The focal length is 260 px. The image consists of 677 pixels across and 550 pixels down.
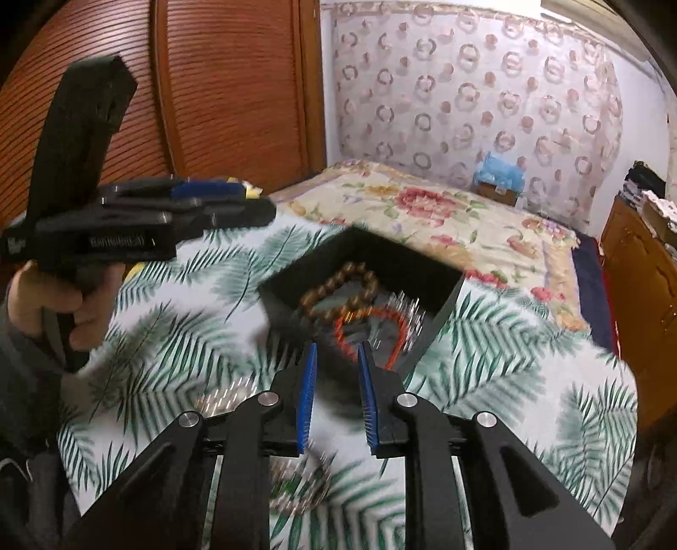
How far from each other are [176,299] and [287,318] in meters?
0.187

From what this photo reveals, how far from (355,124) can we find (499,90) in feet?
4.013

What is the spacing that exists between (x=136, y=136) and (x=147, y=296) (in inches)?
27.41

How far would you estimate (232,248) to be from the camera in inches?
13.85

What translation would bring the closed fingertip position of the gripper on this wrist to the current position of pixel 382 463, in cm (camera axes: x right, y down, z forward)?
(3.0, 8.6, 1.9)

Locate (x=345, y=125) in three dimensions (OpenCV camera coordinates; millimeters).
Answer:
(68, -1384, 1946)

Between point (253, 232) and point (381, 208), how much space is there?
29.15 inches

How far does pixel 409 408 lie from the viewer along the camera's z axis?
72 mm

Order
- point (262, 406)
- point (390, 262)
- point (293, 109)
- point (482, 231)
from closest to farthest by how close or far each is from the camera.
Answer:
point (262, 406) → point (390, 262) → point (482, 231) → point (293, 109)

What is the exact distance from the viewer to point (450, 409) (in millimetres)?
172

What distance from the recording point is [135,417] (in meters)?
0.163

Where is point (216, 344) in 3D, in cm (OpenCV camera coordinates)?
(-11.7, 5.7, 22.9)

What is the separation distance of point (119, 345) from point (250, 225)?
0.822ft

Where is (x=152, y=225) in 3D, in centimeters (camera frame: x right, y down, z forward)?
(-7.2, -2.3, 8.1)

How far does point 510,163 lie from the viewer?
4.673ft

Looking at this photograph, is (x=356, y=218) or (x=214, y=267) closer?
(x=214, y=267)

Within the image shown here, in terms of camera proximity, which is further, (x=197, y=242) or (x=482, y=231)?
(x=482, y=231)

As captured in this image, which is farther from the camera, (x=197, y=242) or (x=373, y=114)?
(x=373, y=114)

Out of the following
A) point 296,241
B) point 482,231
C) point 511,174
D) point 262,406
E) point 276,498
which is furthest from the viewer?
point 511,174

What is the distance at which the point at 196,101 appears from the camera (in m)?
0.645

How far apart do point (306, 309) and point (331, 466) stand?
0.445 ft

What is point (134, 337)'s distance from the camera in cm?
23.3

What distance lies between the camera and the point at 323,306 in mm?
255

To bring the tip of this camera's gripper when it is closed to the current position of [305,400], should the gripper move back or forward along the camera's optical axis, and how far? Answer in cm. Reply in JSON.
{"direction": "back", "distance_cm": 4.8}

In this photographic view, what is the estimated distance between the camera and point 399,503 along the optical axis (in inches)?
4.87

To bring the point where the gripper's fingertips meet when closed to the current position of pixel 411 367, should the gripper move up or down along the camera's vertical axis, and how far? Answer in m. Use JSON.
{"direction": "down", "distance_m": 0.025}

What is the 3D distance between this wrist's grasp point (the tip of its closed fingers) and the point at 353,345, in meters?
0.086
